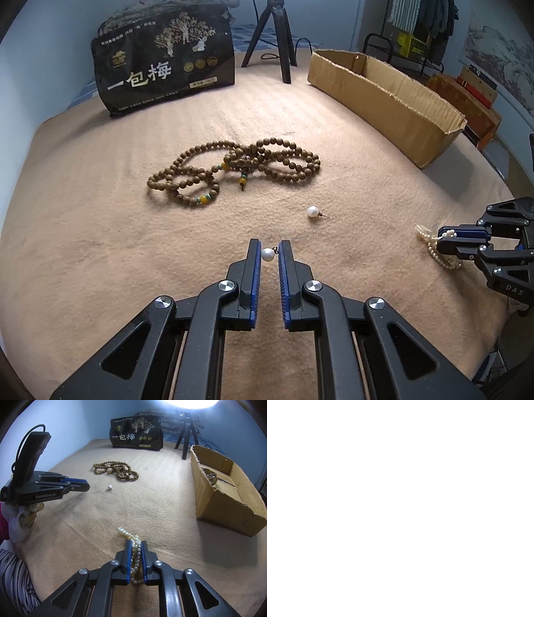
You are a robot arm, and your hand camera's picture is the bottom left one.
Tell me the distance from the camera to the surface at column 143, row 549. (in inches) Answer in JSON.
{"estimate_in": 4.0}
Check whether the surface at column 86, row 484 lies at a greater depth than the open cardboard box at column 221, row 500. Answer in JSON.
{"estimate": true}
In terms of distance from the camera, does the surface at column 156, row 502 exceed the surface at column 87, row 553? Answer in JSON.
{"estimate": true}
does the surface at column 173, row 484 sit further than 20in away from the lens
Answer in JSON.
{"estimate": false}
Please tell me whether the surface at column 160, row 508 or the surface at column 216, row 468 is farther from the camera. Answer in JSON.
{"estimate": "surface at column 216, row 468"}
